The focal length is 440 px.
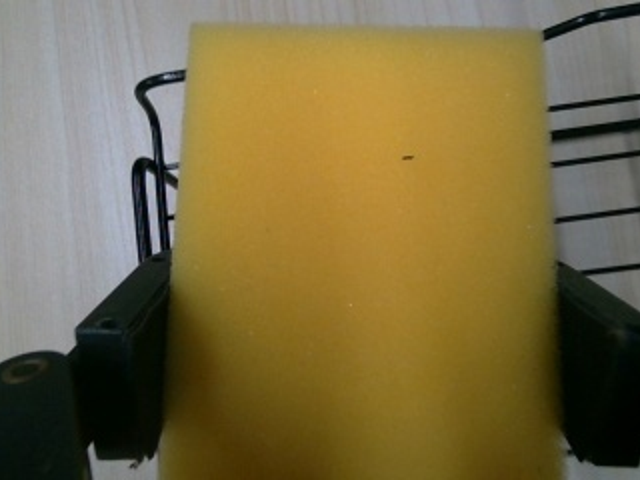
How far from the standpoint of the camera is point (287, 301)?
7.4cm

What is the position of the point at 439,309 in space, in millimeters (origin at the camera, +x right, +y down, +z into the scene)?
(20, 12, 75)

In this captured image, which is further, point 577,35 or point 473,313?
point 577,35

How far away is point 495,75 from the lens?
0.07 m

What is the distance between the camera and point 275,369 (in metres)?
0.07

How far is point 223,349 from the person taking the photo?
72 millimetres

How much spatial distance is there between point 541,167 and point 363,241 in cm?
3.3

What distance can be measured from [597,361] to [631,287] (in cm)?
12.8

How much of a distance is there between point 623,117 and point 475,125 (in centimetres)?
14.1

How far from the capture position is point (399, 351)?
0.07 m

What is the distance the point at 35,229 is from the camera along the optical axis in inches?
7.08

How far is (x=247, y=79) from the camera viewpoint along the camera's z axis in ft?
0.24

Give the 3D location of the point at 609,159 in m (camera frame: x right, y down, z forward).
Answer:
(0.114, -0.032, 0.174)

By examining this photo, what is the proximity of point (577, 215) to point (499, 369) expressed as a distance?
12.5 cm

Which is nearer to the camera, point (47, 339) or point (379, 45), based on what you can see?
point (379, 45)

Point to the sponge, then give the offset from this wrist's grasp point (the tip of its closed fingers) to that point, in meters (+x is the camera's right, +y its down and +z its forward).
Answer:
[363, 249], offset (0.002, -0.005, -0.038)

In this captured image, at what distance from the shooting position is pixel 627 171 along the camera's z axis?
0.17 meters
